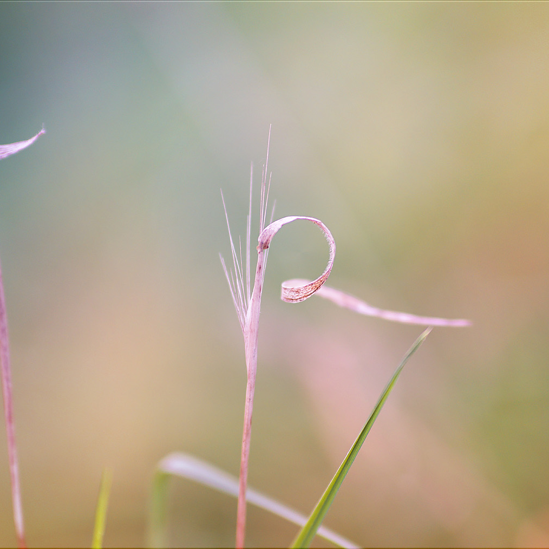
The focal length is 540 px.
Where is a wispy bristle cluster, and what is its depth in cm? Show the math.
Pixel: (237, 266)
Opposite edges: (243, 331), (268, 132)
Size in the image = sqrt((268 - 243)^2 + (331 - 132)^2) = 201 px
Real size ≈ 3.0 cm
Distance from the camera = focal length * real size / size in the image = 540 * 3.0 / 201 = 8.1 cm
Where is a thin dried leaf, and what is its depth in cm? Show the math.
Pixel: (376, 311)
Opposite edges: (282, 283), (470, 324)
Size in the image = sqrt((470 - 282)^2 + (324 - 283)^2) = 192 px
Real size ≈ 2.7 cm
Distance from the camera = focal length * real size / size in the image = 540 * 2.7 / 192 = 7.6 cm
